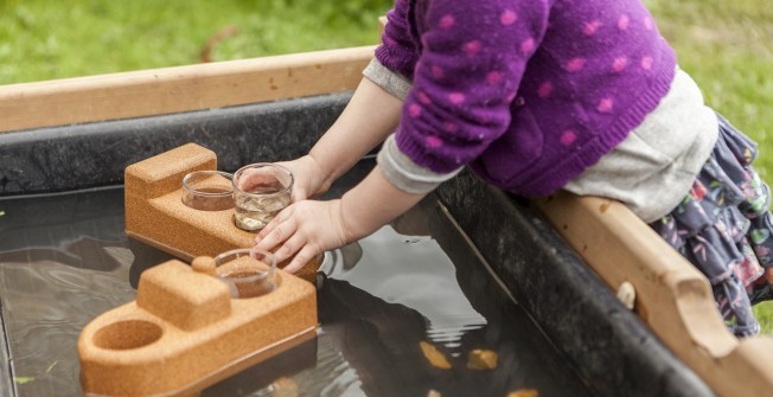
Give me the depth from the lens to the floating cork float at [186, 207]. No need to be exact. 166 centimetres.
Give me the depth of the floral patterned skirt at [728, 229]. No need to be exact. 159 centimetres.
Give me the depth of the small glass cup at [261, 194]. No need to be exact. 162 centimetres.
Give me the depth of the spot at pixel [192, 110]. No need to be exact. 183 centimetres.
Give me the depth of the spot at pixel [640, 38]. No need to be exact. 152 centimetres.
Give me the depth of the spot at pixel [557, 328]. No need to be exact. 151 centimetres.
